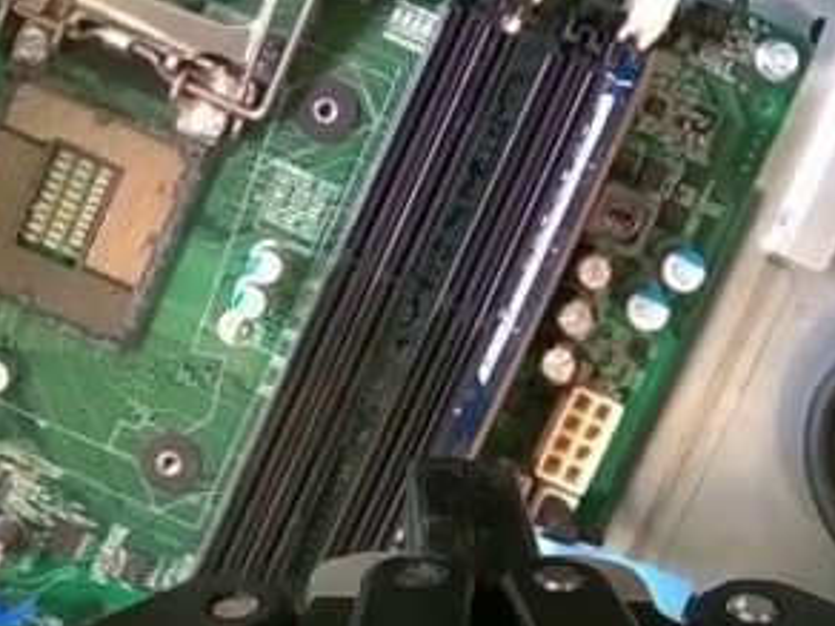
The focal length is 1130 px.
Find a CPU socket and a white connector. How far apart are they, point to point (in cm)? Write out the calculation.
CPU socket: at (84, 198), depth ≈ 21.6 cm
White connector: at (576, 438), depth ≈ 20.8 cm
Difference across the image ≈ 10.2 cm
Depth difference = 21.6 - 20.8 = 0.8 cm
Straight-line distance = √(difference across the image² + depth difference²) = √(10.2² + 0.8²) = 10.2 cm
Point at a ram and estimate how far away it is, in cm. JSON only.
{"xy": [570, 204], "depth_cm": 18.7}
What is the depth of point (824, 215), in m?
0.22
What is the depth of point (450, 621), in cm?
10.4
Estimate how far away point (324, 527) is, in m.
0.21
